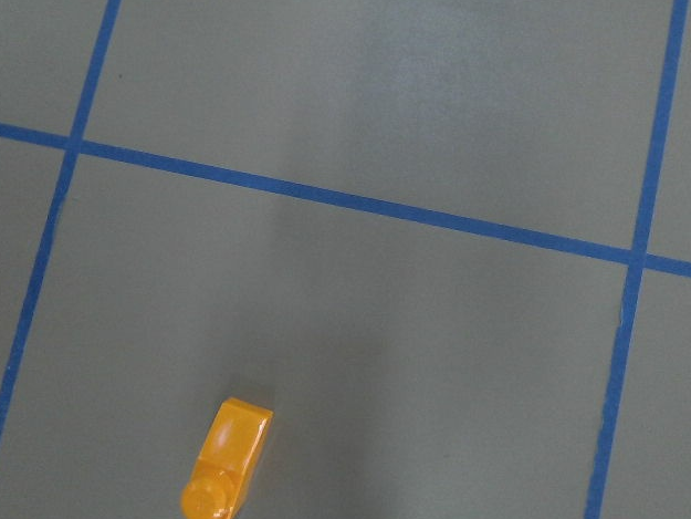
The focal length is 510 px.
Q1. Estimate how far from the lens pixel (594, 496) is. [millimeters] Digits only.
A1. 329

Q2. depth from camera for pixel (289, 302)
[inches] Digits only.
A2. 13.8

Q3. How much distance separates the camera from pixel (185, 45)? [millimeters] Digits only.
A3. 372

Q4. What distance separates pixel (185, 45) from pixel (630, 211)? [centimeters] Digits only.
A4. 33.4

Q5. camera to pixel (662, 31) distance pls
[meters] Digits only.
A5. 0.353

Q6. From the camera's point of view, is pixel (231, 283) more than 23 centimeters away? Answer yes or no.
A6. Yes

